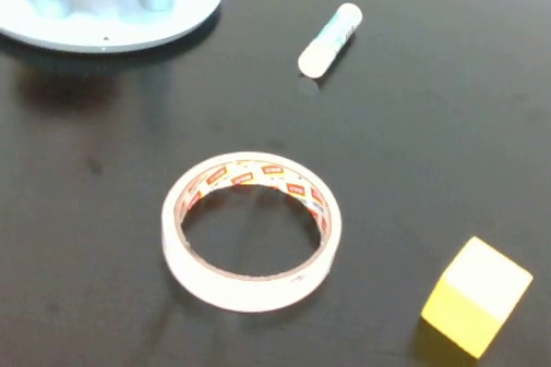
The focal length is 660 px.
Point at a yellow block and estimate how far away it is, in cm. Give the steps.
Pixel: (477, 295)
Endpoints: (447, 337), (503, 255)
Apparent span = sqrt((503 - 447)^2 + (337 - 255)^2) = 99 px
Real span: about 4.8 cm
Distance from the camera = focal length * real span / apparent span = 660 * 4.8 / 99 = 32.0 cm
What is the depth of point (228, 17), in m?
0.490
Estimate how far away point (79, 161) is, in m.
0.364
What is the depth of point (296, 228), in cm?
35.6
